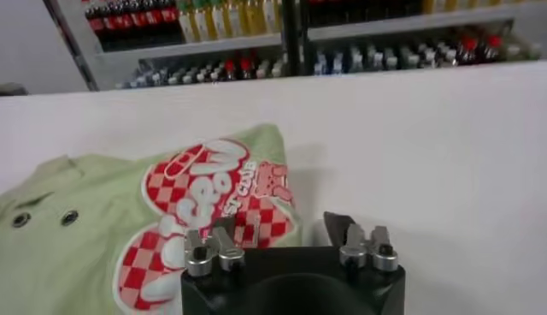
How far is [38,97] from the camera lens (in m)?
0.608

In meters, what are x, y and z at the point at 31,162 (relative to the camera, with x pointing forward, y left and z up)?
(0.382, 0.338, -0.005)

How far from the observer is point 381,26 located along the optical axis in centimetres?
104.8

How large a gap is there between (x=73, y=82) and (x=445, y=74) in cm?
245.8

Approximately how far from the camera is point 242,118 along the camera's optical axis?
40.8 cm

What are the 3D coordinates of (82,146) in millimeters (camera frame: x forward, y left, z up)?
(400, 279, 17)

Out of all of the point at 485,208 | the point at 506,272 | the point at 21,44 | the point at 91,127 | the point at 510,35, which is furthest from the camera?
the point at 21,44

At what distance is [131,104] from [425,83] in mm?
495

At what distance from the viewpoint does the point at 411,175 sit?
0.263m

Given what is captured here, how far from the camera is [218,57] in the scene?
1.456 meters

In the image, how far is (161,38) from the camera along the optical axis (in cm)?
123.4

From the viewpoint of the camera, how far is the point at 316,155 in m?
0.309

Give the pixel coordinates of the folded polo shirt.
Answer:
(127, 222)

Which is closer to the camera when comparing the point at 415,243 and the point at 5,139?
the point at 415,243

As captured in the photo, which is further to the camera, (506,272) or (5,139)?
(5,139)

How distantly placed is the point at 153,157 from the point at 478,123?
385 mm

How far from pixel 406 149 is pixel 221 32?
42.92 inches

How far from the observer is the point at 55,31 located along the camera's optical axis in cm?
186.3
